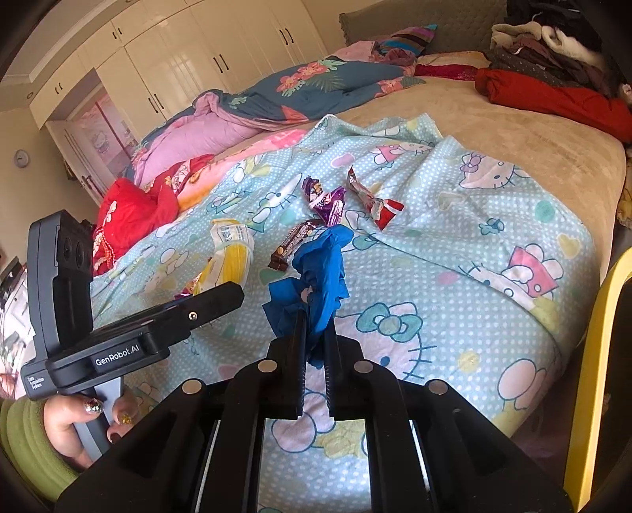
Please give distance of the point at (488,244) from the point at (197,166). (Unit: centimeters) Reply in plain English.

The straight-line distance between the point at (488,244) and the point at (197,166) is 64.1 centimeters.

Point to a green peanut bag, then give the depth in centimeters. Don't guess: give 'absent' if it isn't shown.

absent

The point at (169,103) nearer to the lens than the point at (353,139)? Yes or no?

no

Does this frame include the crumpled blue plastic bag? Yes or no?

yes

